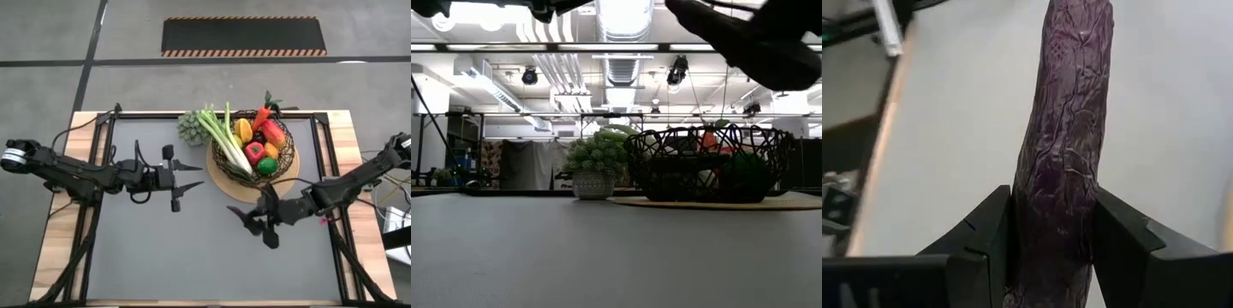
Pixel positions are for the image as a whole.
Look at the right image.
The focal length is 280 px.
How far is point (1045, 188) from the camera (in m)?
0.082
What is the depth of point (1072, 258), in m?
0.085
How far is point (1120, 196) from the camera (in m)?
0.255
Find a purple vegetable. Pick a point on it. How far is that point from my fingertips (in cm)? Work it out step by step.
Where the fingertips would meet: at (1053, 199), depth: about 10.9 cm
Purple vegetable: at (1064, 136), depth: about 8.3 cm
Ahead = object depth - fingertip depth = 8.3 - 10.9 = -2.6 cm
Right of the fingertips: about 0.0 cm
Down from the fingertips: about -2.3 cm
Straight-line distance = sqrt(ahead^2 + right^2 + down^2) = sqrt((-2.6)^2 + 0.0^2 + (-2.3)^2) = 3.5 cm
